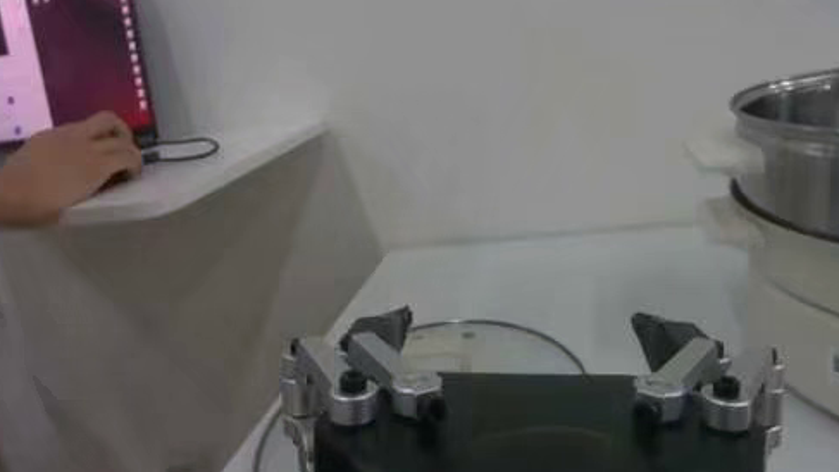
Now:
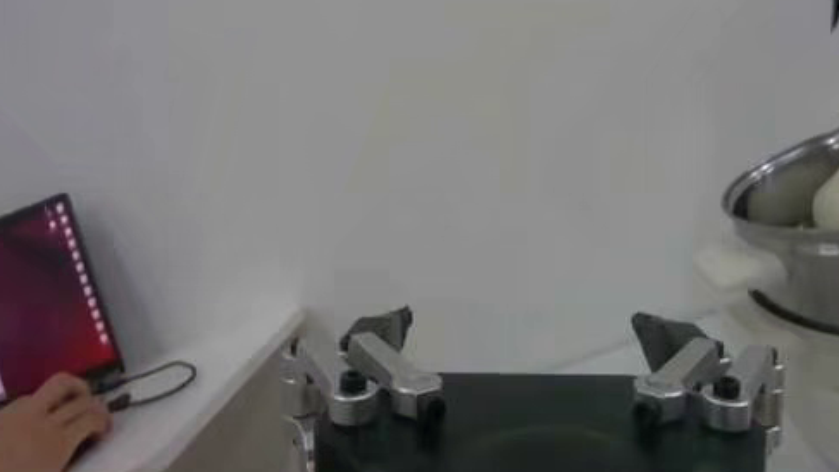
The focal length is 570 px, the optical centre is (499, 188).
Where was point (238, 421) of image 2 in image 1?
[250, 210]
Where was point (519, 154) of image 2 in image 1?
[561, 23]
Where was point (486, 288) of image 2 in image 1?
[498, 145]
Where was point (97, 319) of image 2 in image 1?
[139, 86]
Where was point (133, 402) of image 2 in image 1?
[162, 158]
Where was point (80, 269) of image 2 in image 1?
[129, 36]
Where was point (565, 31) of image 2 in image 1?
out of view
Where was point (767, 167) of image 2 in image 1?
[787, 85]
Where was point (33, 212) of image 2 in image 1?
out of view
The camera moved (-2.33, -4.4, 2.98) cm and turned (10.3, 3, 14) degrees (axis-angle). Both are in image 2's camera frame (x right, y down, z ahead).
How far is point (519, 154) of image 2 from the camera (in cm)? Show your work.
In image 1: (561, 23)
Lens distortion: small
With the camera's turn undone = (561, 23) rotated by (-10.3, -3, -14) degrees = (502, 123)
Shift in y = 123 - 154 = -31 px
Pixels from centre = 123 - 188 = -65 px
Depth = (focal length · move down - pixels from centre · move ahead) / shift = (570 · (-4.4) - (-65) · 2.98) / (-31) = (-2508 - (-193.7)) / (-31) = -2314.3 / (-31) = 74.7 cm
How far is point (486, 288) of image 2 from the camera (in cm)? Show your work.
In image 1: (498, 145)
Lens distortion: small
With the camera's turn undone = (498, 145) rotated by (-10.3, -3, -14) degrees = (470, 252)
Shift in y = 252 - 288 = -36 px
Pixels from centre = 252 - 188 = 64 px
Depth = (focal length · move down - pixels from centre · move ahead) / shift = (570 · (-4.4) - 64 · 2.98) / (-36) = (-2508 - 190.72) / (-36) = -2698.72 / (-36) = 75.0 cm
